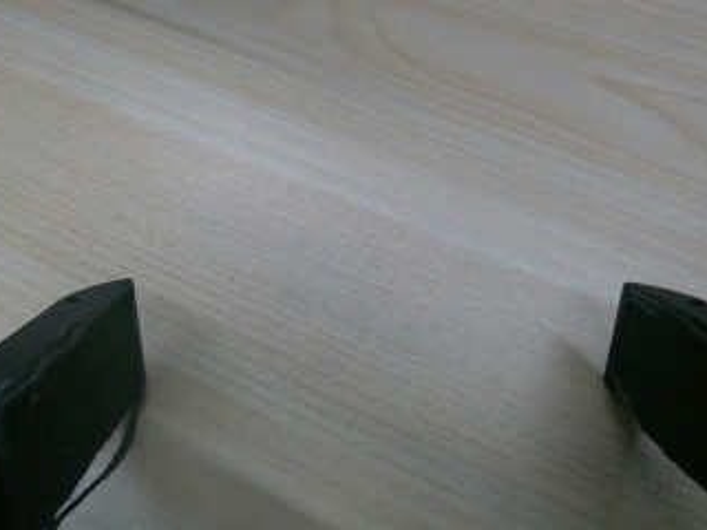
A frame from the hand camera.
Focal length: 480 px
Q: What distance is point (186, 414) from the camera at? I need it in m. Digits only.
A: 0.093
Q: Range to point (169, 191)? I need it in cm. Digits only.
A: 11.7
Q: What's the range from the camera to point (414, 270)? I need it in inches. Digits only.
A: 4.3
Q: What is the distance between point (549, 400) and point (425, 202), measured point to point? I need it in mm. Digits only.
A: 52
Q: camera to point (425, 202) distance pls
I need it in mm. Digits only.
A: 118
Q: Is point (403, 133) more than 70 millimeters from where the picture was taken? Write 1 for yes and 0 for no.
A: 1
